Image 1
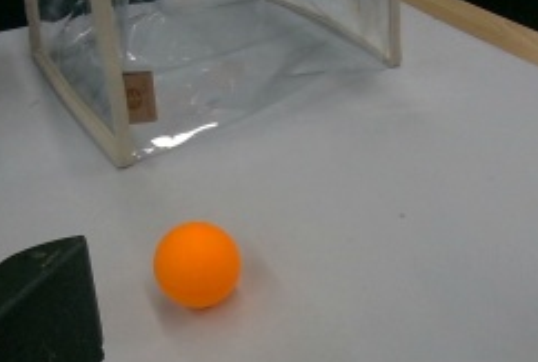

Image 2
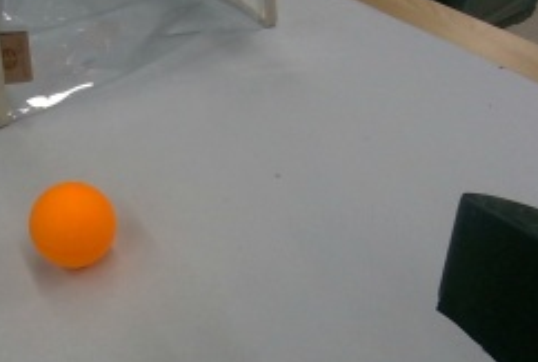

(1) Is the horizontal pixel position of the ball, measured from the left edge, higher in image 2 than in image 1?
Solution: No
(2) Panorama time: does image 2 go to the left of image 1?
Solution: No
